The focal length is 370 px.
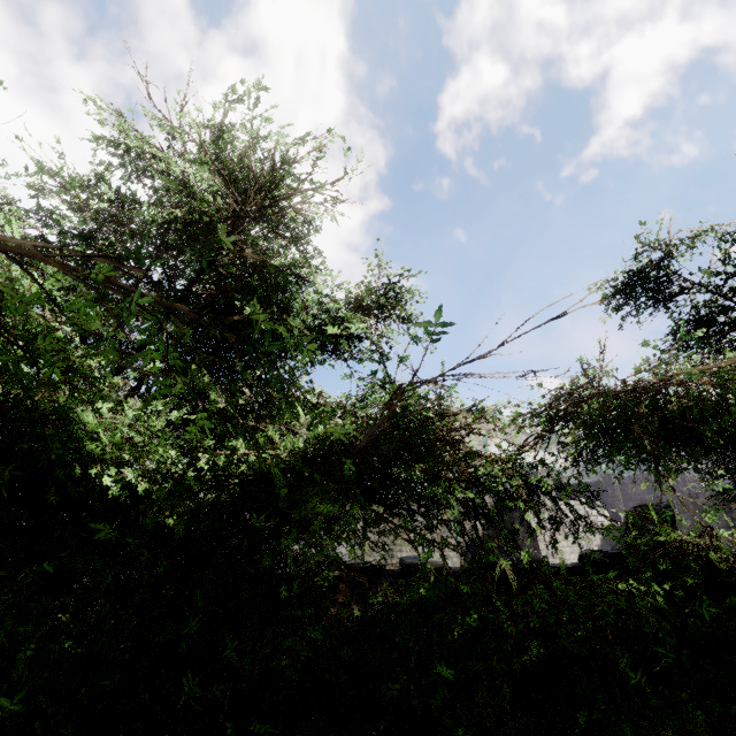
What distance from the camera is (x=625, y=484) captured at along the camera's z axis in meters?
35.8

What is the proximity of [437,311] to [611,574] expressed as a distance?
3441mm

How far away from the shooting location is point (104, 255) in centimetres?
130

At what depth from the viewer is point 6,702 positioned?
1.64 metres

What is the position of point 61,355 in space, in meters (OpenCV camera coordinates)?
(-0.87, -0.03, 1.04)

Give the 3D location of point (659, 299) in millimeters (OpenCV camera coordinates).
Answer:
(5078, -1192, 6410)

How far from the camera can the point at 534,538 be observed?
2312 centimetres

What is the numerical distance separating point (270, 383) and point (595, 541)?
113ft

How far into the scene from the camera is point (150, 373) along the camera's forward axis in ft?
10.7

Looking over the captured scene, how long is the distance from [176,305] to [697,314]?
297 inches

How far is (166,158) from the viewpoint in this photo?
14.8 feet

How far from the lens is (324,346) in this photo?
6.74 meters

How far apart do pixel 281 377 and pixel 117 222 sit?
138 inches

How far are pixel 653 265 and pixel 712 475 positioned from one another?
3.54 m

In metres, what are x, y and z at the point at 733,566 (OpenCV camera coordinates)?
(3.20, 1.74, 3.23)

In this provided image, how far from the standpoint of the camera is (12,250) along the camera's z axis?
127cm

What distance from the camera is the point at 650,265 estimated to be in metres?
6.42
